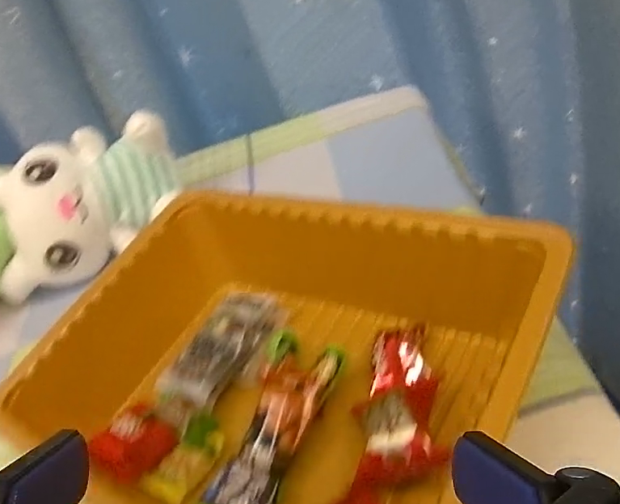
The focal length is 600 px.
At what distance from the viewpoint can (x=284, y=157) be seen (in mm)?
564

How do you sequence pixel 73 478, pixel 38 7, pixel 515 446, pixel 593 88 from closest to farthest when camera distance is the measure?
pixel 73 478
pixel 515 446
pixel 38 7
pixel 593 88

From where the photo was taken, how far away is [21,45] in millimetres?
562

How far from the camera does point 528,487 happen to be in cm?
9.7

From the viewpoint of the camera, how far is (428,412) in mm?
289

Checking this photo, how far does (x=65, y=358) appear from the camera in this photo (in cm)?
35.0

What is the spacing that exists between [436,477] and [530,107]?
610 mm

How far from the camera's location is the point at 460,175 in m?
0.461

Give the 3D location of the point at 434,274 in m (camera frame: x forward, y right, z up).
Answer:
(0.325, 0.068, -0.012)

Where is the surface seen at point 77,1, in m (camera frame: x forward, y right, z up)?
(0.573, -0.242, 0.270)

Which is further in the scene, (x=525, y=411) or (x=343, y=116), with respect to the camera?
(x=343, y=116)

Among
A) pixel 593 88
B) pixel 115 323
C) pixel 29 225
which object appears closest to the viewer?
pixel 115 323

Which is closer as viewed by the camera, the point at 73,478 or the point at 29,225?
the point at 73,478

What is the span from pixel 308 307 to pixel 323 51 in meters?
0.343

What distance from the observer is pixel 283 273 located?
0.397 m

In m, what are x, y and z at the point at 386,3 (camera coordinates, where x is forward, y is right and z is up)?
(0.597, 0.083, 0.260)

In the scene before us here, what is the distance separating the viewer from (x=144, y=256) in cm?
39.5

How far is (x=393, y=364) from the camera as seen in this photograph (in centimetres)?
31.1

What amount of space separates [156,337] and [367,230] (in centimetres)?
16.2

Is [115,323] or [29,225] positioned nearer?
[115,323]

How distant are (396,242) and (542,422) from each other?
12.3 centimetres

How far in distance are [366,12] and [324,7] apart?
43mm

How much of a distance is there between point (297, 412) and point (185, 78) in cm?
52.3
